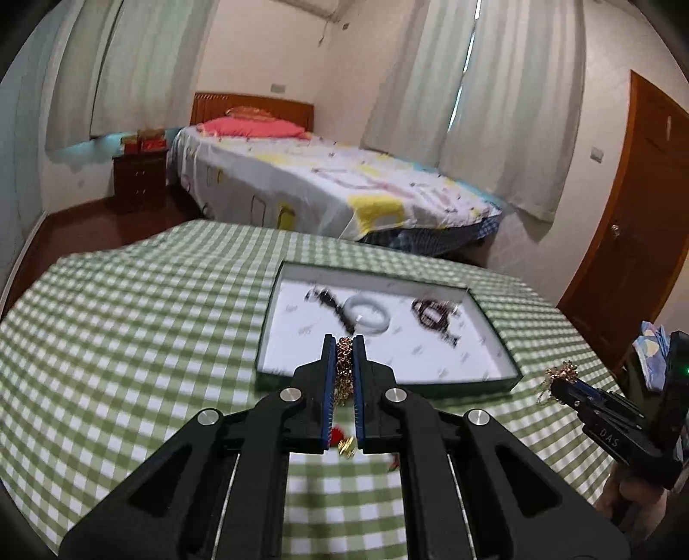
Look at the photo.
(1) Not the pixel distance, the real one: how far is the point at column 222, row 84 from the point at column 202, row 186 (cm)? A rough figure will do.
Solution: 137 centimetres
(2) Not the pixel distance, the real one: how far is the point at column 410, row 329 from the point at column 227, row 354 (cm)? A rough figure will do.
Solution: 25 centimetres
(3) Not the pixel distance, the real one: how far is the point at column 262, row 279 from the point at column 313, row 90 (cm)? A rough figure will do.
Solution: 294 centimetres
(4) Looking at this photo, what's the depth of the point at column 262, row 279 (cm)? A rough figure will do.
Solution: 40 centimetres
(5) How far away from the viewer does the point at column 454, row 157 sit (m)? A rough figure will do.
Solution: 1.66 metres
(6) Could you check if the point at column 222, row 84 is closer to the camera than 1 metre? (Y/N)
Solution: N
